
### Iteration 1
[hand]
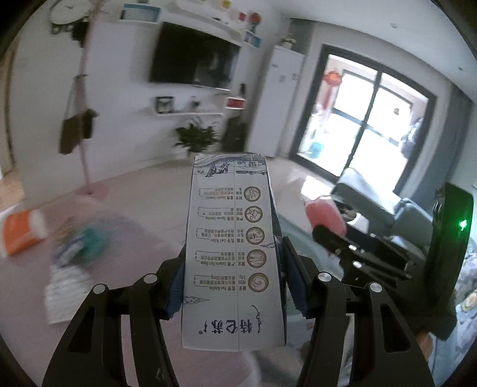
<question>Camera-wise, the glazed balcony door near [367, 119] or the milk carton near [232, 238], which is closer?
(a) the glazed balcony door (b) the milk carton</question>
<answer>(b) the milk carton</answer>

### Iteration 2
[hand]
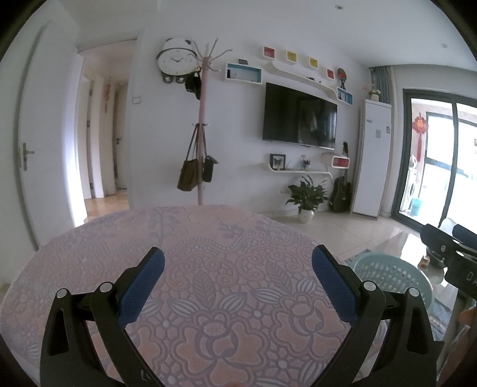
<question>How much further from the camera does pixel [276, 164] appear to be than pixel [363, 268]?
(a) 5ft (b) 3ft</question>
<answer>(a) 5ft</answer>
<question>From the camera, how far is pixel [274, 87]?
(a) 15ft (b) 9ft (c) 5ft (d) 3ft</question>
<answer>(c) 5ft</answer>
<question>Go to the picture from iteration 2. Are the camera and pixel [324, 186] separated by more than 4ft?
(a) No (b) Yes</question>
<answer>(b) Yes</answer>
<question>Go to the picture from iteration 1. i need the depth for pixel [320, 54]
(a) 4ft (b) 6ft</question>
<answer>(b) 6ft</answer>
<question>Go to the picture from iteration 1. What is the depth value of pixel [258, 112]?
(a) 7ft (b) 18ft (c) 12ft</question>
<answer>(a) 7ft</answer>
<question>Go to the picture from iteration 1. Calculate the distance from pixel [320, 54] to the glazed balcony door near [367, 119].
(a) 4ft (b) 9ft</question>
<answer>(a) 4ft</answer>
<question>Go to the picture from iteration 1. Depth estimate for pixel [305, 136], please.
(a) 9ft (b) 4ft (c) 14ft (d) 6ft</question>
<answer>(a) 9ft</answer>
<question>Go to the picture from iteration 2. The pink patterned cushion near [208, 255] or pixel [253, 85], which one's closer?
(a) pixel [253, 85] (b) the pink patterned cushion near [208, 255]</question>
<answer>(b) the pink patterned cushion near [208, 255]</answer>
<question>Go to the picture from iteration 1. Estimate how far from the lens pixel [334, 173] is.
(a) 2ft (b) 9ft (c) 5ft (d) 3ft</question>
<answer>(b) 9ft</answer>
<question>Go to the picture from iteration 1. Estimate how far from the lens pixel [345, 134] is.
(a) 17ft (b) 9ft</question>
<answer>(b) 9ft</answer>
